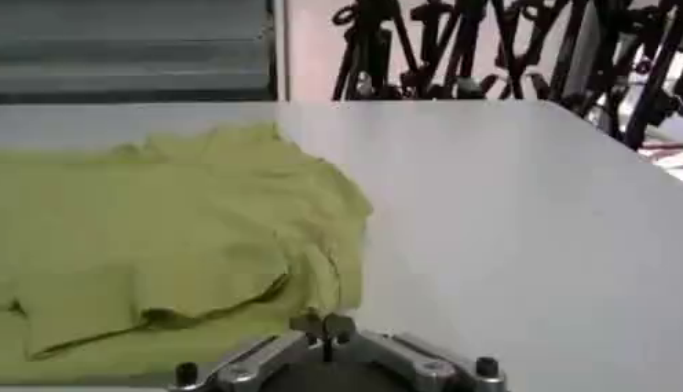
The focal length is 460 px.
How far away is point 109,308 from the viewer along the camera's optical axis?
258 millimetres

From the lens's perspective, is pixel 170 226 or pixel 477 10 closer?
pixel 170 226

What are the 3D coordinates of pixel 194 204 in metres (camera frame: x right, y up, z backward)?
(-0.125, -0.007, -0.380)

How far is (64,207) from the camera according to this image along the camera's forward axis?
14.62 inches

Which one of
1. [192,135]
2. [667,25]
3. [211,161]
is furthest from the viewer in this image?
[667,25]

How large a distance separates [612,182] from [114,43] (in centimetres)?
134.8

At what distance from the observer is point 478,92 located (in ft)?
4.356

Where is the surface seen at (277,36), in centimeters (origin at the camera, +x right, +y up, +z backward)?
(-13.3, 32.4, -94.6)

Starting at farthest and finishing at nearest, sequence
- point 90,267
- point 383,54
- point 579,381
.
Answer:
point 383,54 > point 90,267 > point 579,381

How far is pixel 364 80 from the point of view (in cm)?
116.1

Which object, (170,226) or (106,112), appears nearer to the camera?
(170,226)

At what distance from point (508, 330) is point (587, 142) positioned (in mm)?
360

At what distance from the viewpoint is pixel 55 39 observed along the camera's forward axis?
4.385 feet

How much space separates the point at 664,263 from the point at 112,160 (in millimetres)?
488

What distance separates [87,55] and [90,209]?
1024 mm

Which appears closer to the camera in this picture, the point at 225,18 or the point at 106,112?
the point at 106,112

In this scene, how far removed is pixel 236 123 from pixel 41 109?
0.295 meters

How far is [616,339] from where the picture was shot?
26.1 centimetres

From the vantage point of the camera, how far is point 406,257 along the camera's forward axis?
32.6 centimetres

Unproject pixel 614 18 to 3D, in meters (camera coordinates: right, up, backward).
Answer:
(0.623, 0.404, -1.110)

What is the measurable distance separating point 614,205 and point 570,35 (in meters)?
1.007

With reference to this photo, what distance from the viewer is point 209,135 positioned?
1.691 ft

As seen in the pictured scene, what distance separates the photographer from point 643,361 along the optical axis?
0.248m
